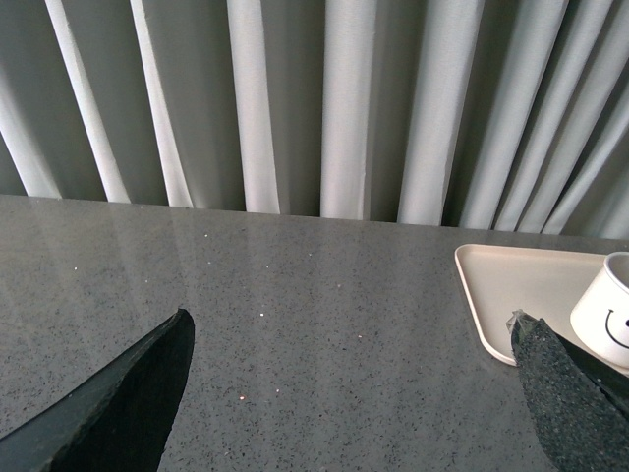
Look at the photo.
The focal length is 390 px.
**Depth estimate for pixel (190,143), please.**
I'd estimate 61.3 centimeters.

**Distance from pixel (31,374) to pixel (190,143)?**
Straight line: 37.6 centimeters.

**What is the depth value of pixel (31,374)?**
It's 38.2 centimeters away.

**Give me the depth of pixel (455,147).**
57.6 centimeters.

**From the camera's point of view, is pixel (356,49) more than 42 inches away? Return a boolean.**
false

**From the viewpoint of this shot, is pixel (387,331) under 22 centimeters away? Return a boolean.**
false

